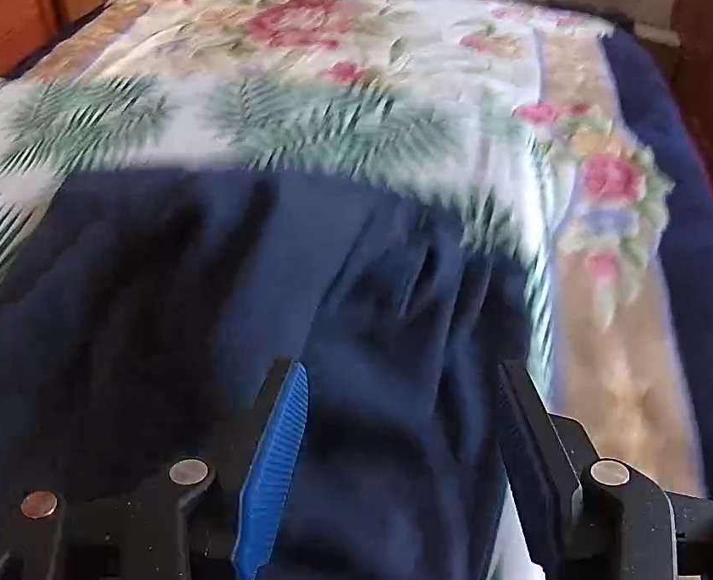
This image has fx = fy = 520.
**Question:** How far away from the viewer does the spot at <687, 192> sit? (in centimetres)
**Answer:** 71.2

**Question:** I want to know how far the spot at <168, 66> is from the camera. (in centimetres)
**Answer:** 92.5

**Question:** Give me the range from the camera to the spot at <677, 347>. (in centimetres)
**Answer:** 53.0

**Question:** The spot at <520, 310> vs the spot at <677, 37>, which is nearer the lens?
**Answer:** spot at <520, 310>

**Question:** Which of the spot at <658, 192> and the spot at <694, 380> is at the front, depth-wise?
**Answer:** spot at <694, 380>

**Question:** Not the pixel distance, the real one: how far is the spot at <677, 37> from the spot at <677, 347>? (in centimetres)
**Answer:** 166.4

